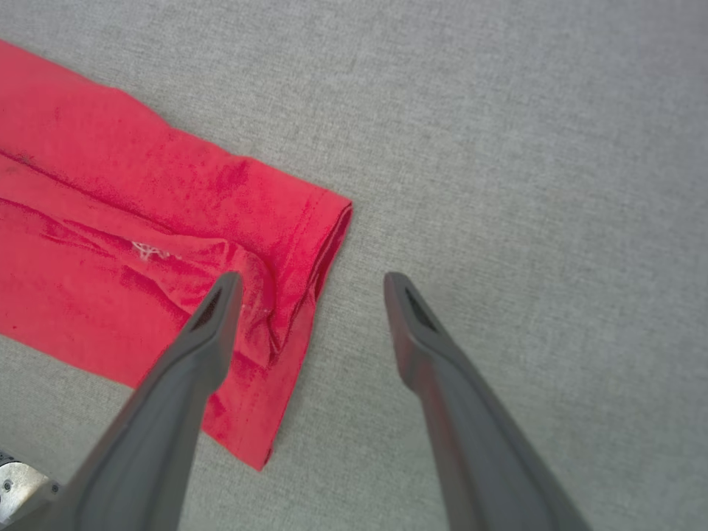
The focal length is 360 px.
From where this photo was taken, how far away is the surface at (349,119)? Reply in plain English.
173 millimetres or so.
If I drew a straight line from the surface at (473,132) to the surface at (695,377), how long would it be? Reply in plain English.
Around 145 millimetres.
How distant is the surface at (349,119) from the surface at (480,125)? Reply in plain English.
They're about 62 millimetres apart.
